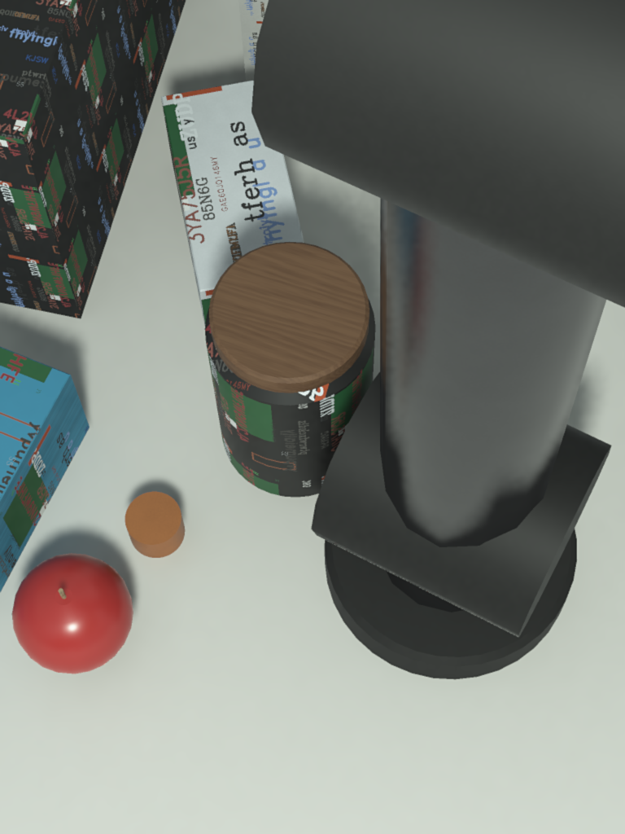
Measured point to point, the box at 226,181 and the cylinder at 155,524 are 205 millimeters apart.
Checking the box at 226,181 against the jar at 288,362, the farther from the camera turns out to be the box.
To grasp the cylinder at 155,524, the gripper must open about 31 millimeters.
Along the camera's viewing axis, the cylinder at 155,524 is 851 millimeters out.
